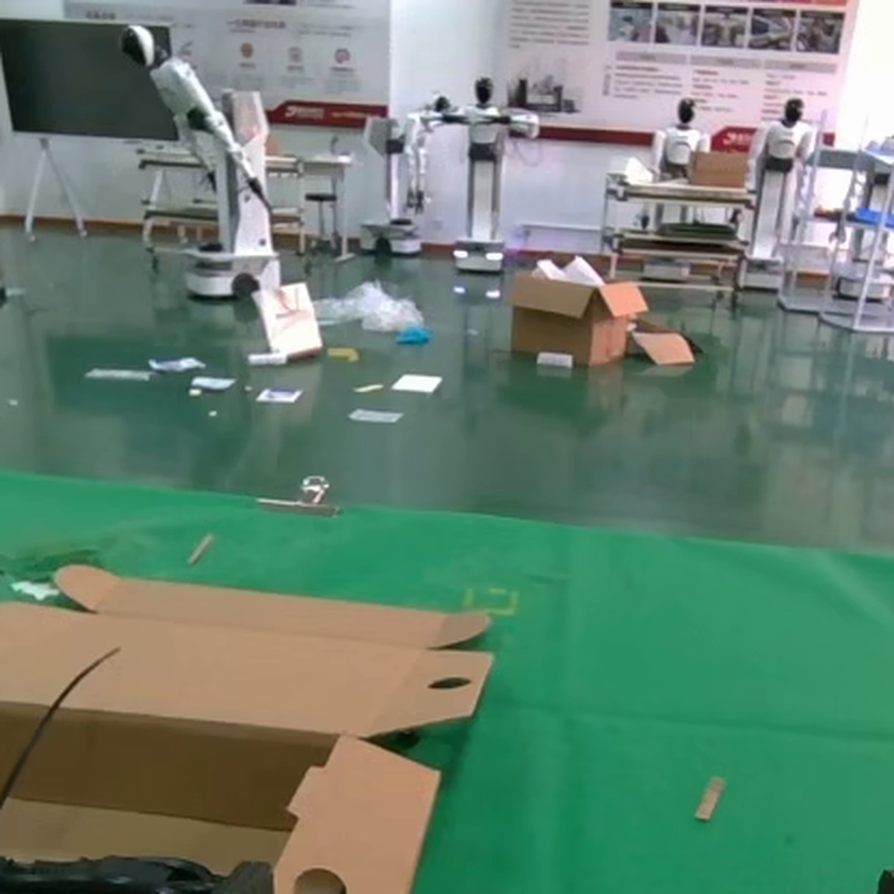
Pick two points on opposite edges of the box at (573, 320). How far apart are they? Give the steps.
Real size ≈ 56.2 cm
Opposite edges: (514, 315), (628, 326)
Size in the image = √((628 - 514)² + (326 - 315)²) = 115 px
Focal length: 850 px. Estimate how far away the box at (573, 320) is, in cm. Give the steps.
Distance from the camera = focal length · real size / size in the image = 850 · 56.2 / 115 = 415.4 cm
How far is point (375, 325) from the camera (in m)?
4.41
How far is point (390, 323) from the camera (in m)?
4.38
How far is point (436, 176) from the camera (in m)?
5.68
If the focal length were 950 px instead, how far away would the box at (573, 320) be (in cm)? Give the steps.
Distance from the camera = focal length · real size / size in the image = 950 · 56.2 / 115 = 464.3 cm
